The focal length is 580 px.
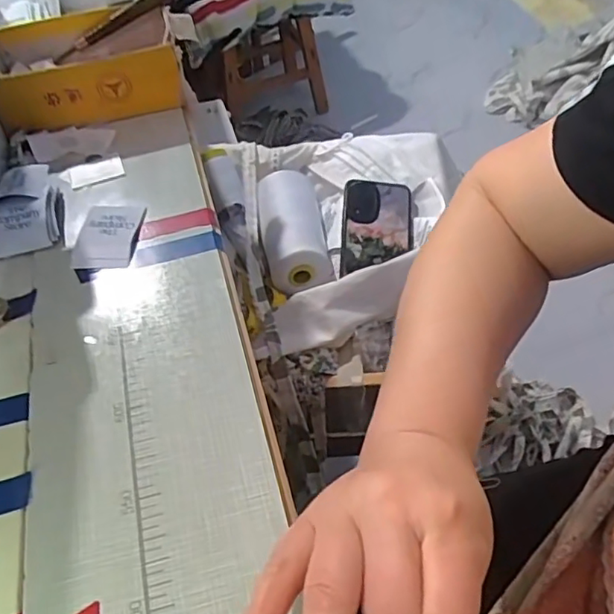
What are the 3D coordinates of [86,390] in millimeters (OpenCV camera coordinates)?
(-119, 45, 309)

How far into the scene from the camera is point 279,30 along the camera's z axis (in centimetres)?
202.8

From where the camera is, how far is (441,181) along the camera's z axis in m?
0.709

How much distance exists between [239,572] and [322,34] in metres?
2.361

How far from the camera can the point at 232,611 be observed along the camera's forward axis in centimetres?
23.8

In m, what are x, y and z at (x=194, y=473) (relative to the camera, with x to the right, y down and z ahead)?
(-0.054, 0.080, 0.277)

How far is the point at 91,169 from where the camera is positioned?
429 millimetres

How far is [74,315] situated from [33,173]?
0.440ft

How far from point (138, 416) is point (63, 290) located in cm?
11.0

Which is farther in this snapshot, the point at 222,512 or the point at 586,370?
the point at 586,370

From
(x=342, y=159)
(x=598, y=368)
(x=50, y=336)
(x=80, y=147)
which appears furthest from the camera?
(x=598, y=368)

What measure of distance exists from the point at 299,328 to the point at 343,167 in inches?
10.34

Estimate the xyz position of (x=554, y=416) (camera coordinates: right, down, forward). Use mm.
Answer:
(450, 201, 1079)

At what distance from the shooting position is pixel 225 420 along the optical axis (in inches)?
11.66

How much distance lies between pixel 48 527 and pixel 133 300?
5.36 inches

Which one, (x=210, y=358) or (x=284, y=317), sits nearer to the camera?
(x=210, y=358)

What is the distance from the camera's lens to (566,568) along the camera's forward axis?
37.5cm

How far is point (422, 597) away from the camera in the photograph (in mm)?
204

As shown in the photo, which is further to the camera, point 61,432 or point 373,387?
point 373,387

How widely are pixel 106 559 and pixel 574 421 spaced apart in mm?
1015

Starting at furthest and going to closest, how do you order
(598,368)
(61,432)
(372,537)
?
(598,368) > (61,432) > (372,537)

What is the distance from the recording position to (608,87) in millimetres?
286

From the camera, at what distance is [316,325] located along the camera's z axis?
586mm
